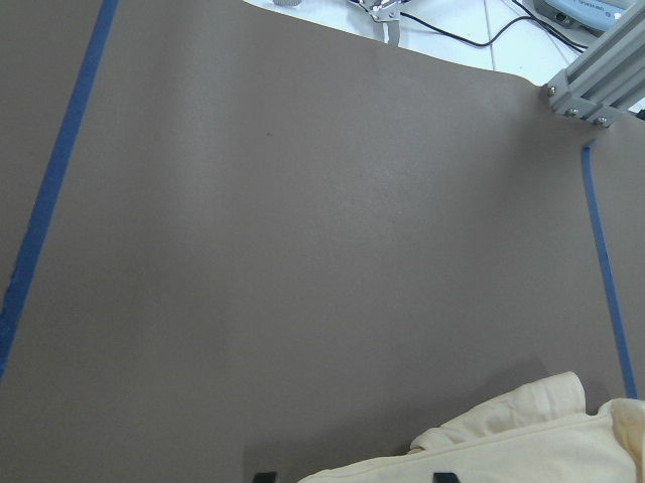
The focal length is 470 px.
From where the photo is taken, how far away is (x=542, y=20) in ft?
2.167

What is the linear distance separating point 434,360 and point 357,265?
0.078m

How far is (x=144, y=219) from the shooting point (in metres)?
0.276

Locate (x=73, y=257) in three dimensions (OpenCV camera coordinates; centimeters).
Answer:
(-13.6, 0.7, 25.6)

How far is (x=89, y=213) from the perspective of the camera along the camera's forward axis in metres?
0.267

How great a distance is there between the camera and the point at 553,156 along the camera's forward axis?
40.4cm

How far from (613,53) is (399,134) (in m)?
0.177

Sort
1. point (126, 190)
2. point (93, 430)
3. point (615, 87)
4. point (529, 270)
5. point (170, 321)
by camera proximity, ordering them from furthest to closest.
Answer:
point (615, 87)
point (529, 270)
point (126, 190)
point (170, 321)
point (93, 430)

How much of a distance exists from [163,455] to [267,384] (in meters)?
0.062

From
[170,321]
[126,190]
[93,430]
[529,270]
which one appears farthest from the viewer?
[529,270]

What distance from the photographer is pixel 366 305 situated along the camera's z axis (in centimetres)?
29.8

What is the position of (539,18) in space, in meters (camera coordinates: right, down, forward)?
(0.307, -0.320, 0.661)

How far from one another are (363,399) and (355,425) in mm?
15

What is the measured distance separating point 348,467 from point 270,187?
17.4cm

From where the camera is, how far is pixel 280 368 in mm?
267

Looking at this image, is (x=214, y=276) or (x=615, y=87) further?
(x=615, y=87)

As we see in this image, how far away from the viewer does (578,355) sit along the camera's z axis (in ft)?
1.089

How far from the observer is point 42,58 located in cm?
29.4

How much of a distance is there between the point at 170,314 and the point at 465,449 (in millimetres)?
184

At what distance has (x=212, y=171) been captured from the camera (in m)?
0.301

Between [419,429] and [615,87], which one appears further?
[615,87]

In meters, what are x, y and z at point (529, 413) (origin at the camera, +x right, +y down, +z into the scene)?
(0.128, 0.105, 0.291)

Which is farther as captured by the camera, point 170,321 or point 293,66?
point 293,66
